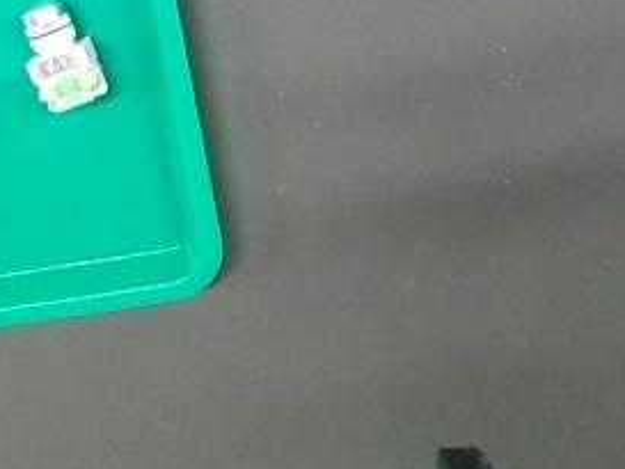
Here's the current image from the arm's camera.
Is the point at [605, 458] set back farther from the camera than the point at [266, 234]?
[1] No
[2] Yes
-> 2
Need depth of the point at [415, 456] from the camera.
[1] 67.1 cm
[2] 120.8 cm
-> 1
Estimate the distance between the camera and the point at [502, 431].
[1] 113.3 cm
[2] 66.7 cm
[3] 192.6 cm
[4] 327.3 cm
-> 2
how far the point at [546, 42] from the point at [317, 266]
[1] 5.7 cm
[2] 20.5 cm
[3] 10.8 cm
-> 2
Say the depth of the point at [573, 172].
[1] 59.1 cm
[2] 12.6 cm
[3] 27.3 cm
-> 1
